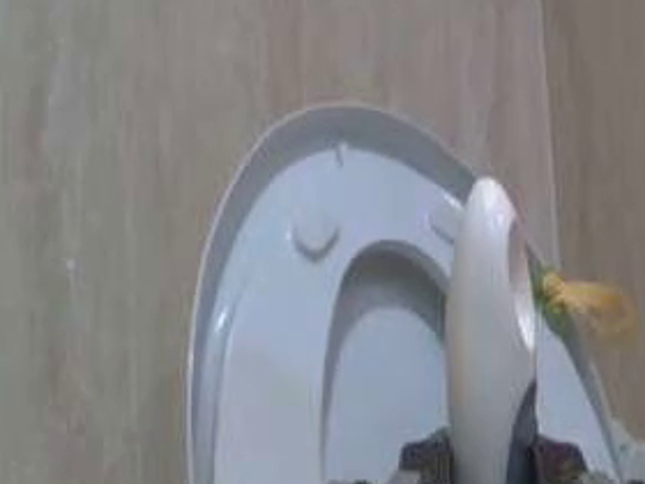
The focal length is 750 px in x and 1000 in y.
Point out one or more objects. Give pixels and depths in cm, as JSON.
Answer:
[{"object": "lid", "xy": [272, 335], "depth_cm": 56.3}, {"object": "handle", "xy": [489, 335], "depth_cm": 19.0}]

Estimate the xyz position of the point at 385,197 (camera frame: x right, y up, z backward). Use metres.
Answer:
(0.056, 0.030, -0.653)

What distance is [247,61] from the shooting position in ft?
2.994

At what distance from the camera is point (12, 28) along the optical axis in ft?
2.627

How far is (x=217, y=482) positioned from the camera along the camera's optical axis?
50.7 centimetres

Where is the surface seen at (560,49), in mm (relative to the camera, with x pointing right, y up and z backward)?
(369, 227, -1113)

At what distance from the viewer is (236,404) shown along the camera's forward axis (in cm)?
53.1

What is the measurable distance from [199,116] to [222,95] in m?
0.034

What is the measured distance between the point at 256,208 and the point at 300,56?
37.9 cm

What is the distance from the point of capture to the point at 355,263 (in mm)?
620

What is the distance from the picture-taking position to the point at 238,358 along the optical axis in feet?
1.788

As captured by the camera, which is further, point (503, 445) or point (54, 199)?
point (54, 199)

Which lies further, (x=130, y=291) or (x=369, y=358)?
(x=130, y=291)

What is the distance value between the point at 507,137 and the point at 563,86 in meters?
0.115

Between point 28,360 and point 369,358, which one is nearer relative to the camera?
point 369,358

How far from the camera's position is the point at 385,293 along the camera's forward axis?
0.654 metres

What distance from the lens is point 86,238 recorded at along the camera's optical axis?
0.810m

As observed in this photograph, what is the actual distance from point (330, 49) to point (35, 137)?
35.2 cm
